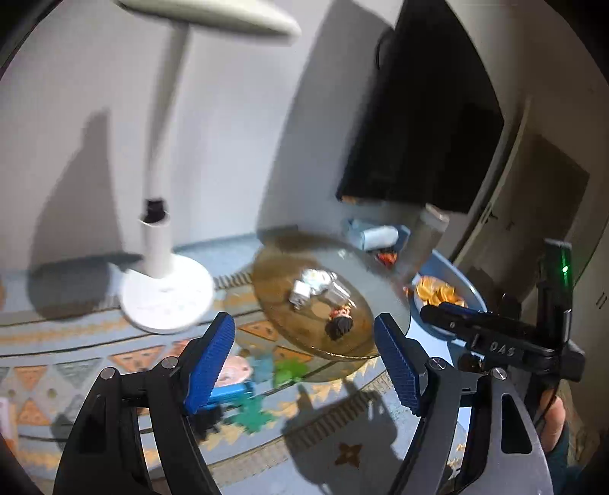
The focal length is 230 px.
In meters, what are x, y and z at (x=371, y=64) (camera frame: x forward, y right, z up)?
(0.348, 0.142, 0.389)

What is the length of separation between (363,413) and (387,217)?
61.5 centimetres

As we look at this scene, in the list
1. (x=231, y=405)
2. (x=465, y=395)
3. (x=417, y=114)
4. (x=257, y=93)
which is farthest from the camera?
(x=417, y=114)

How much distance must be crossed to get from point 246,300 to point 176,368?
306 millimetres

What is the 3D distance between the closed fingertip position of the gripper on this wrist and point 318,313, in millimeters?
270

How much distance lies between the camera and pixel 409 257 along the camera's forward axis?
0.498 meters

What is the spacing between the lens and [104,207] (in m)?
0.269

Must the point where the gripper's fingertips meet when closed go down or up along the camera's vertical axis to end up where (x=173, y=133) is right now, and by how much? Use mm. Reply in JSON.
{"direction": "up", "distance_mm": 211}

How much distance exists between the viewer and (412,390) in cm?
6.5

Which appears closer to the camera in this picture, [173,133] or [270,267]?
[173,133]

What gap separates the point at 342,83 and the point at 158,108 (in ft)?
1.095

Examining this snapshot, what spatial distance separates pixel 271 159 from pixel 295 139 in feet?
0.189

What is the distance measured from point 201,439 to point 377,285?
0.397 meters

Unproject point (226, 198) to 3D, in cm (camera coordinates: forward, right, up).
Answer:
(39.9, -13.6, 10.0)

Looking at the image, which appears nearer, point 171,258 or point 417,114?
point 171,258

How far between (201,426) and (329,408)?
0.529 feet

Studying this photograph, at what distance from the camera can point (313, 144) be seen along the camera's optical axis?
42.0 cm

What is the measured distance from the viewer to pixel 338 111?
39.6cm

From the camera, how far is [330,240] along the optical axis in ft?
1.509

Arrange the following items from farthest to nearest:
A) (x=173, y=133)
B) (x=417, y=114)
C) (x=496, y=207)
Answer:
(x=496, y=207) → (x=417, y=114) → (x=173, y=133)

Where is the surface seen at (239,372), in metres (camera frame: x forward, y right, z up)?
(0.257, -0.077, -0.148)

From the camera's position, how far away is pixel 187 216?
374mm

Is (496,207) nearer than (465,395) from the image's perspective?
No

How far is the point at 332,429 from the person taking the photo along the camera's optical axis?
23.1cm

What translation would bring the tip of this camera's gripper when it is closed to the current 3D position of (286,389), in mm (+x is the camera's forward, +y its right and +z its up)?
(134, -19, -140)

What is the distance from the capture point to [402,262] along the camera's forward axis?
1.690 ft

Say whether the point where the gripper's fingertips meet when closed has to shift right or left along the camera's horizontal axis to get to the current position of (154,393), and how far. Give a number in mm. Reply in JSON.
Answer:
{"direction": "left", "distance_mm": 47}
